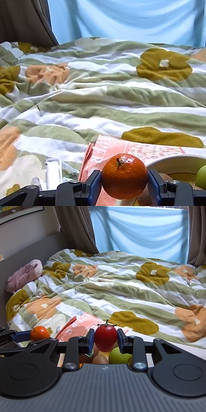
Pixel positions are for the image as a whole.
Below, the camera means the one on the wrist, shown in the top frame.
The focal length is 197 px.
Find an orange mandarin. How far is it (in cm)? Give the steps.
Position in the image: (124, 175)
Endpoints: (101, 176), (148, 176)
Span in pixels = 148 - 101 = 47 px
Real span ~ 3.3 cm
Distance = focal length * real span / span in pixels = 197 * 3.3 / 47 = 13.8 cm
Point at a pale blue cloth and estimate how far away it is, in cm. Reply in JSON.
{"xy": [125, 2], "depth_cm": 116.5}
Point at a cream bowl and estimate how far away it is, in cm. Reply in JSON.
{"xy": [183, 159], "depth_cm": 29.4}
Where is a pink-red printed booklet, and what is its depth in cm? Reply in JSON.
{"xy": [99, 157], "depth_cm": 34.1}
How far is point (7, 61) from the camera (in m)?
0.94
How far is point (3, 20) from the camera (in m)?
1.08
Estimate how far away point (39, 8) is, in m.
1.06
